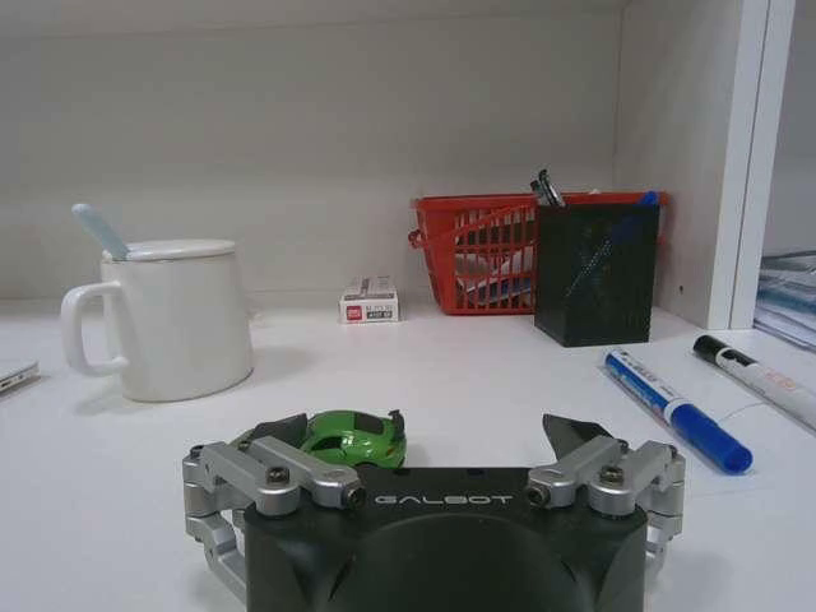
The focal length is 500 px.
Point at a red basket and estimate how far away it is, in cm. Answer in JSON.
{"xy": [477, 241], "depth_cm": 47.0}
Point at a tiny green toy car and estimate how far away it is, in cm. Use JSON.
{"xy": [352, 439], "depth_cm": 21.6}
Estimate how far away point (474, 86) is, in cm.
60.4
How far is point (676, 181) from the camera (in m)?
0.474
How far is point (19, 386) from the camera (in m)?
0.347
